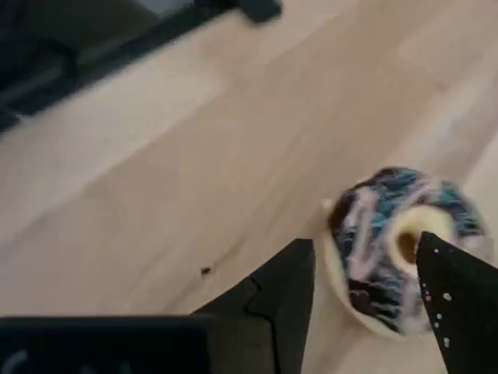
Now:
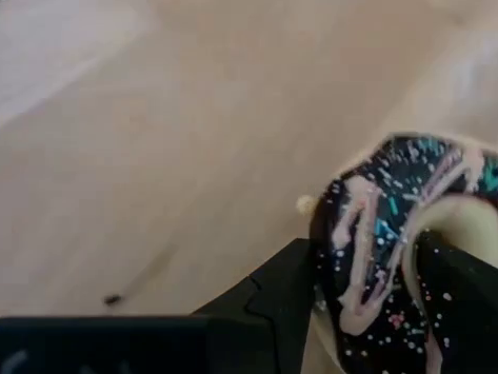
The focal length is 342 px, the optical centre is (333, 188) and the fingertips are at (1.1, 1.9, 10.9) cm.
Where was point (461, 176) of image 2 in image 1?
[427, 193]
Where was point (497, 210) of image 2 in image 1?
[451, 214]
